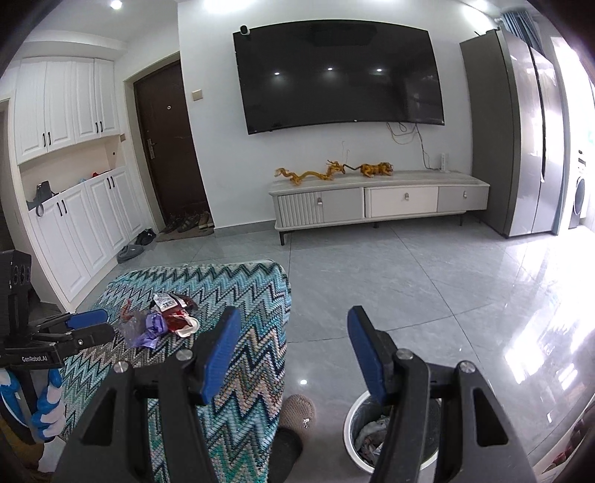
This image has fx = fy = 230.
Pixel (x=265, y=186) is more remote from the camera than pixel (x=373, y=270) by 0.48 m.
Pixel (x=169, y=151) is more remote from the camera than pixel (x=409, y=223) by 0.48 m.
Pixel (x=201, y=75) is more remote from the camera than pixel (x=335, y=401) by 0.65 m.
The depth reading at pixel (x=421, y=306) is 0.95 m.
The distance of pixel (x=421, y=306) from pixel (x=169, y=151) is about 2.78 m.
